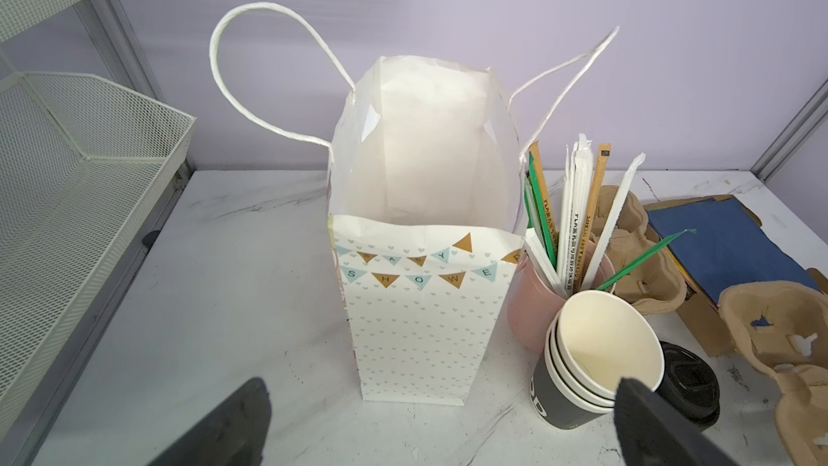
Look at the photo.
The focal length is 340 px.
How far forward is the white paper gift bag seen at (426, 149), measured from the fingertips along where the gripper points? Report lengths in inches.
12.8in
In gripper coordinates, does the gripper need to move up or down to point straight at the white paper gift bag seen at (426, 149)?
Down
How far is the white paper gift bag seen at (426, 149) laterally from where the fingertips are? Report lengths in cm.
Left by 2.5cm
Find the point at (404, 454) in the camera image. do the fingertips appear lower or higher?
Higher
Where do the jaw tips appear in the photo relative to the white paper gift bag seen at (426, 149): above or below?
Below
